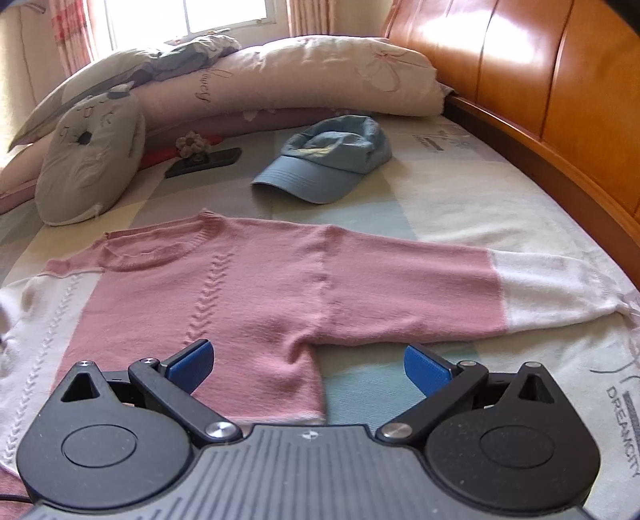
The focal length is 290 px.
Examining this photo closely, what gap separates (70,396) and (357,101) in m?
0.724

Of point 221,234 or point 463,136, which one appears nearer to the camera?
point 221,234

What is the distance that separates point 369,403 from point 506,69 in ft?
2.382

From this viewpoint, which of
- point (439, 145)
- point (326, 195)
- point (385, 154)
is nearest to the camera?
point (326, 195)

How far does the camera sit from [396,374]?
0.707 feet

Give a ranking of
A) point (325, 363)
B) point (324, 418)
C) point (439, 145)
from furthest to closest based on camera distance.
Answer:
1. point (439, 145)
2. point (325, 363)
3. point (324, 418)

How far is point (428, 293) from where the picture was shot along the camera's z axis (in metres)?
0.263

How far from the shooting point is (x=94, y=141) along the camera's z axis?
0.469 metres

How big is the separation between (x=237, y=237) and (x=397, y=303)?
206 millimetres

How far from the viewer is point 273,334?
9.68 inches

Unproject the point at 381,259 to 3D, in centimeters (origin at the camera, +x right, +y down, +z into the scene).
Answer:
(7.5, -1.6, 30.4)

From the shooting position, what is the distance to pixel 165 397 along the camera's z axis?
0.218ft

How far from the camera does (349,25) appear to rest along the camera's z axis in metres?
1.630

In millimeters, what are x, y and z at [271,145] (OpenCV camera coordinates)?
(-82, -275, 588)

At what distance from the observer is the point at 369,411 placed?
0.197 m

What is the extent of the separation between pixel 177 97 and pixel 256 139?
0.731 ft

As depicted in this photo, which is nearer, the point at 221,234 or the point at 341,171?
the point at 221,234

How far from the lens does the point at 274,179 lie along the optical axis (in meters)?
0.403

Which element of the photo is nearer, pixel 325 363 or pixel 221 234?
pixel 325 363

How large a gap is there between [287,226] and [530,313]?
0.287m

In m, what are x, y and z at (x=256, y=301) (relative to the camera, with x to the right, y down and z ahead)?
(-0.050, 0.025, 0.276)

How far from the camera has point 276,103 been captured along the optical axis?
60.9cm

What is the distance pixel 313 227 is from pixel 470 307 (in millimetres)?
196
